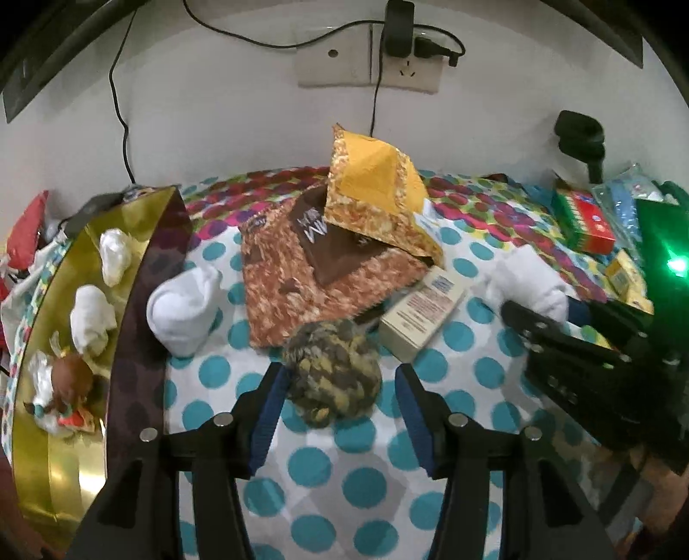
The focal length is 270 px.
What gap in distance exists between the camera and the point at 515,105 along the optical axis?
0.742 ft

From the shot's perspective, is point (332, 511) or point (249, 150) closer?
point (332, 511)

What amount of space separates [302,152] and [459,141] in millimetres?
216

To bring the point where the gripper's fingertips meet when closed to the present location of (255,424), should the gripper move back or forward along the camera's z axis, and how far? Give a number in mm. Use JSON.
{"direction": "back", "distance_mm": 57}

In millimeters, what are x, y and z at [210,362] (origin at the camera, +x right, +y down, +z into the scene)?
(-90, 45, 163)

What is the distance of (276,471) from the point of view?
0.400ft

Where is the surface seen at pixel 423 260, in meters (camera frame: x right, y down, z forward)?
(0.056, -0.025, 0.170)

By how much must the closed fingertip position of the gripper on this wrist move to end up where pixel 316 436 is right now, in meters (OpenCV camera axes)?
(-0.013, 0.044, 0.005)

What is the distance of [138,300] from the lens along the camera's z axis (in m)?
0.136

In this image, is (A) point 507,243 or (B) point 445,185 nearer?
(A) point 507,243

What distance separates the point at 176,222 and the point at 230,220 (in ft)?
0.206

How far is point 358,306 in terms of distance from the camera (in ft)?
0.513

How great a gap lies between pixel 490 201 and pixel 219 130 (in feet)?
1.218

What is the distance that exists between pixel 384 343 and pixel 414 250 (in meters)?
0.064

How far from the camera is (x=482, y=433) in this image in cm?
6.4

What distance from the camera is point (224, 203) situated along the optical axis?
28.2cm

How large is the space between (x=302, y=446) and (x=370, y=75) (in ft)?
1.182

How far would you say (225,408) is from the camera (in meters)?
0.144

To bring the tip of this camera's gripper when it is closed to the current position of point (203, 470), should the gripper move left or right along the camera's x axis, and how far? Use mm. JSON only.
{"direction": "left", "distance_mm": 36}

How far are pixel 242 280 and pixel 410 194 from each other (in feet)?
0.498

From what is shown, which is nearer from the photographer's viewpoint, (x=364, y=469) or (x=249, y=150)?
(x=364, y=469)

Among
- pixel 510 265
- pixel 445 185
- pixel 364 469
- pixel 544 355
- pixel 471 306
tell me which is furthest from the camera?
pixel 445 185

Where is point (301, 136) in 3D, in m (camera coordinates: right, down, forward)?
(-0.051, -0.211, 0.298)

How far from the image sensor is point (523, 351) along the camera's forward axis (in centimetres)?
16.1

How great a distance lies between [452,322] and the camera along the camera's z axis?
0.589ft

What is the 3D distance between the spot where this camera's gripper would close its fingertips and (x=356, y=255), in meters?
0.069

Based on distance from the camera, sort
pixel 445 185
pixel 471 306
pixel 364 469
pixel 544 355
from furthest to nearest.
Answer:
1. pixel 445 185
2. pixel 471 306
3. pixel 364 469
4. pixel 544 355
